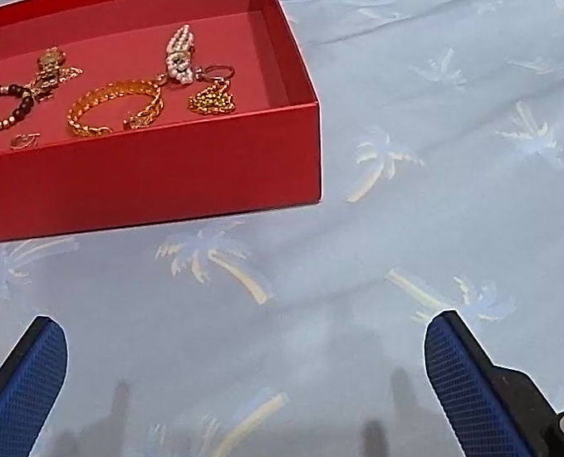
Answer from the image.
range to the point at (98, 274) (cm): 20
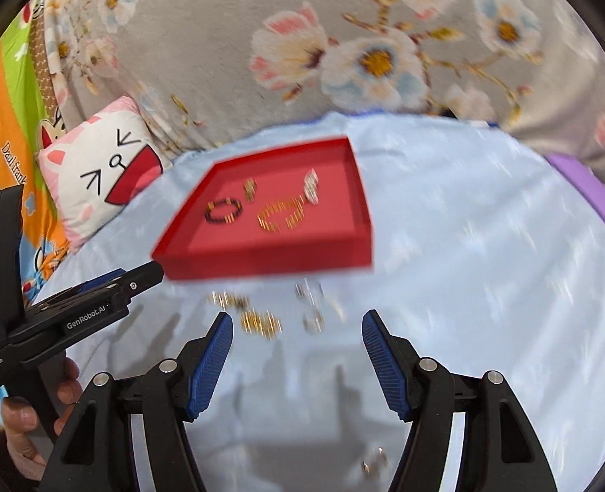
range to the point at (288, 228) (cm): 30
